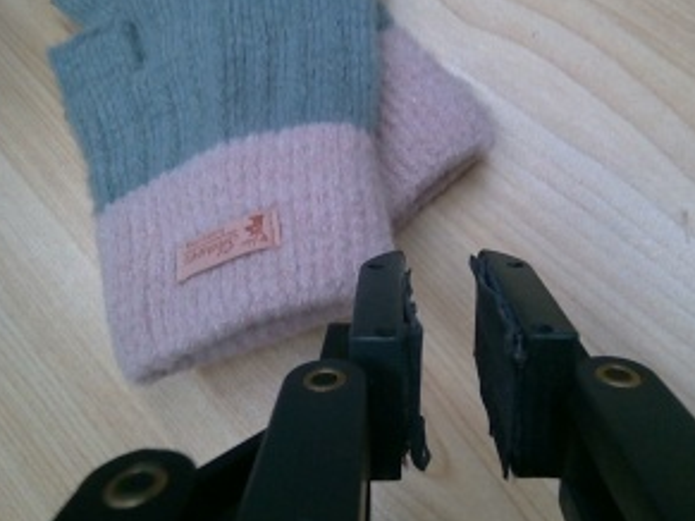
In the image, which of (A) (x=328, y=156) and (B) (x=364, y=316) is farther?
(A) (x=328, y=156)

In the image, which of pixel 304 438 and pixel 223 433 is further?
pixel 223 433

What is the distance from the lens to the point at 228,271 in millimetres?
146

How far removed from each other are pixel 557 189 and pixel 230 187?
98 mm

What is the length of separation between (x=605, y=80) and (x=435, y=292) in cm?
8.8

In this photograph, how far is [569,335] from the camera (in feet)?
0.233

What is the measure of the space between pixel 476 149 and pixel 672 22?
82 mm

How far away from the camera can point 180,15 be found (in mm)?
182

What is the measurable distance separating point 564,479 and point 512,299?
2.8 centimetres

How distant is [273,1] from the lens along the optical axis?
0.573 ft

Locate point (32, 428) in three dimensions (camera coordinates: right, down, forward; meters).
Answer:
(-0.096, 0.052, 0.168)

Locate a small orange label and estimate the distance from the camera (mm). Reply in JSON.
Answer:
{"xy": [228, 244], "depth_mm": 149}

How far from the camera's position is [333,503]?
0.169 feet

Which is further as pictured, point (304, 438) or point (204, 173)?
point (204, 173)

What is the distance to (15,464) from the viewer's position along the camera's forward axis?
0.548 ft

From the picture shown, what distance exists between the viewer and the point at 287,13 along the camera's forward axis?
0.563 feet

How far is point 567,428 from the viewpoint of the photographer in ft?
0.240

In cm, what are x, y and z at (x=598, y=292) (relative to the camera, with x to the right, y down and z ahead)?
(7.3, 0.9, 14.4)
